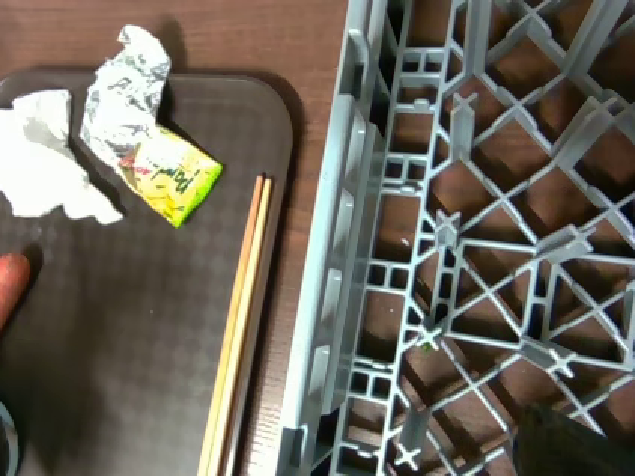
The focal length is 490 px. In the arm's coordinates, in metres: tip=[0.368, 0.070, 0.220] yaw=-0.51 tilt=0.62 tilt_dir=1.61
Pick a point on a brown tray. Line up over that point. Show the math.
Brown tray: at (101, 369)
Where the gripper would land: (390, 359)
Offset right in the picture ≈ -0.222 m
Offset up in the picture ≈ -0.019 m
Picture right, in the arm's axes = (cos(yaw), sin(yaw)) = (cos(-0.51), sin(-0.51)) = (0.873, -0.488)
Picture up, in the arm's axes = (-sin(yaw), cos(yaw)) = (0.488, 0.873)
Move = offset right × picture right + offset up × picture up = -0.222 × (0.873, -0.488) + (-0.019) × (0.488, 0.873) = (-0.203, 0.092) m
Target = tip + move = (0.368, 0.070) + (-0.203, 0.092) = (0.165, 0.162) m
Length of the move = √((-0.203)² + 0.092²) = 0.223 m
Lined up already (within 0.02 m)? 0.223 ≥ 0.02, so no
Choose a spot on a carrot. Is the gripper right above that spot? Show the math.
Carrot: at (8, 277)
Where the gripper would land: (390, 359)
Offset right in the picture ≈ -0.297 m
Offset up in the picture ≈ 0.053 m
Picture right, in the arm's axes = (cos(yaw), sin(yaw)) = (cos(-0.51), sin(-0.51)) = (0.873, -0.488)
Picture up, in the arm's axes = (-sin(yaw), cos(yaw)) = (0.488, 0.873)
Move = offset right × picture right + offset up × picture up = -0.297 × (0.873, -0.488) + 0.053 × (0.488, 0.873) = (-0.233, 0.191) m
Target = tip + move = (0.368, 0.070) + (-0.233, 0.191) = (0.135, 0.261) m
Length of the move = √((-0.233)² + 0.191²) = 0.301 m
Lined up (within 0.02 m)? 0.301 ≥ 0.02, so no
